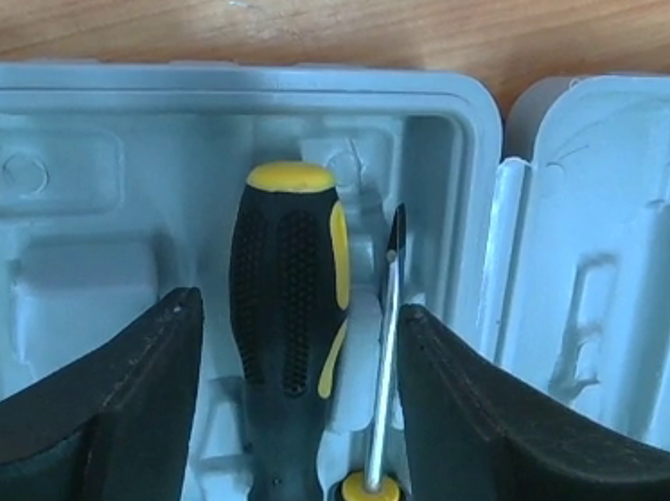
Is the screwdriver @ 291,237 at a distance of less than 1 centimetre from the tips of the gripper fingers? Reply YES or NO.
NO
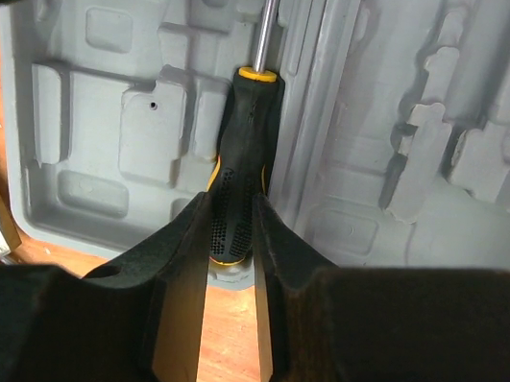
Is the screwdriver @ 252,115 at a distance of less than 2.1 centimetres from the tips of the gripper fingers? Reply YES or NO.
NO
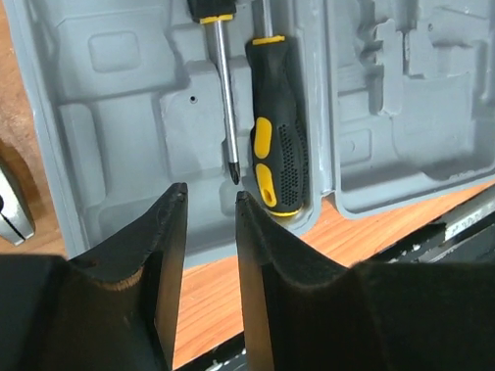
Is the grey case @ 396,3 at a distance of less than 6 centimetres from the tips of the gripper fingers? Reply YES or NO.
NO
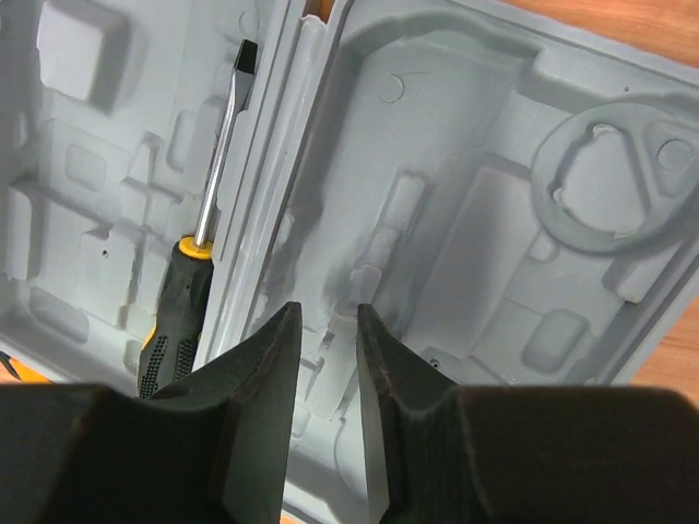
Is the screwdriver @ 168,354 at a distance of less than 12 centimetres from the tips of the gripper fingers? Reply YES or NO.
YES
